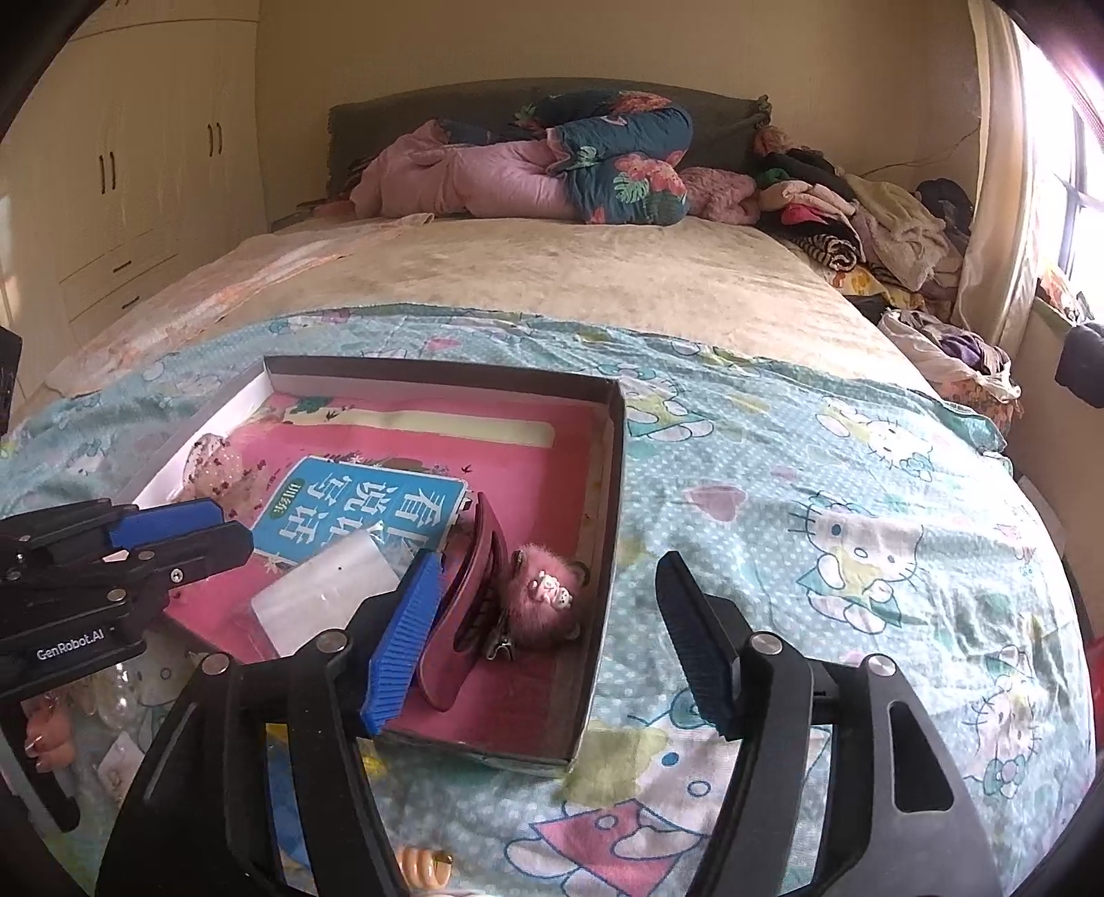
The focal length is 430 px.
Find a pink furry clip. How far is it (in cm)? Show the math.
Location: (542, 593)
Endpoints: (500, 592), (583, 602)
Size in the image = √((583 - 500)² + (602 - 592)²) = 84 px
Physical size ≈ 3.3 cm
Distance from the camera = focal length × physical size / size in the image = 430 × 3.3 / 84 = 16.9 cm
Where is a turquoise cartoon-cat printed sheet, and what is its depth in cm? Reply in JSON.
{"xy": [860, 518], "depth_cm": 21.4}
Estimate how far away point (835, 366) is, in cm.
40.2
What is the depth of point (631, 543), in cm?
21.3
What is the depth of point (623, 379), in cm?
34.6
